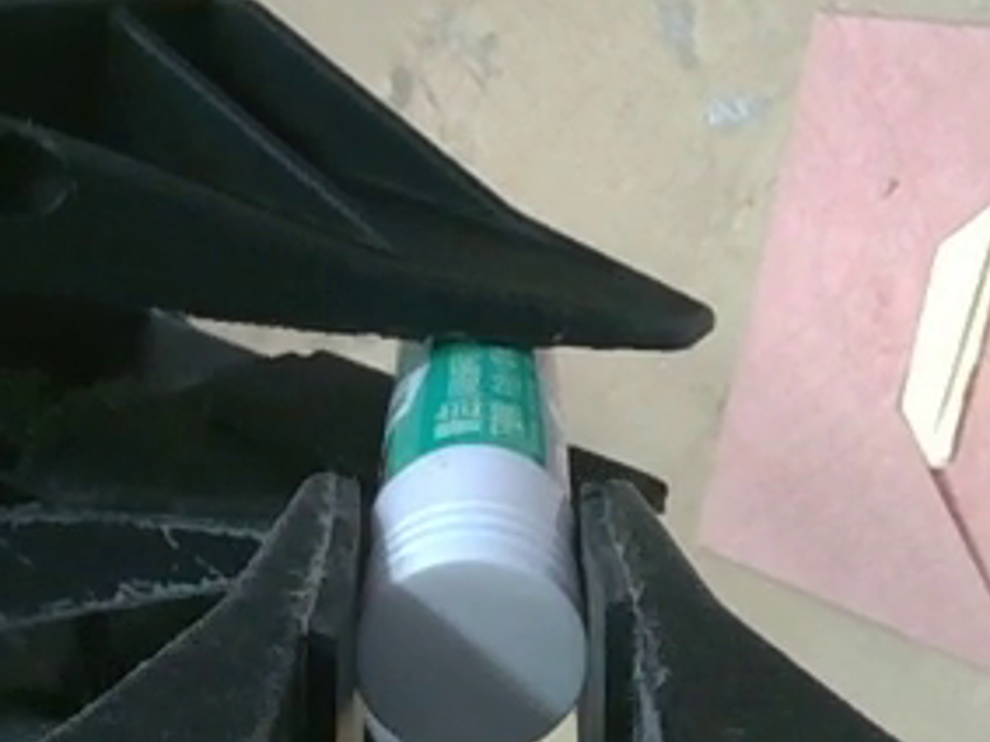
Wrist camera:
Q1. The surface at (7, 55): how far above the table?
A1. About 11.6 inches.

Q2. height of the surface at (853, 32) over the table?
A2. About 0.0 inches.

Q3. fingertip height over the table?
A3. About 10.5 inches.

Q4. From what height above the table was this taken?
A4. About 14.4 inches.

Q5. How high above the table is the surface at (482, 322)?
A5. About 10.1 inches.

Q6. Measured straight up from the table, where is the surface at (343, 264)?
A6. About 10.7 inches.

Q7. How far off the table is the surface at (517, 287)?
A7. About 9.9 inches.

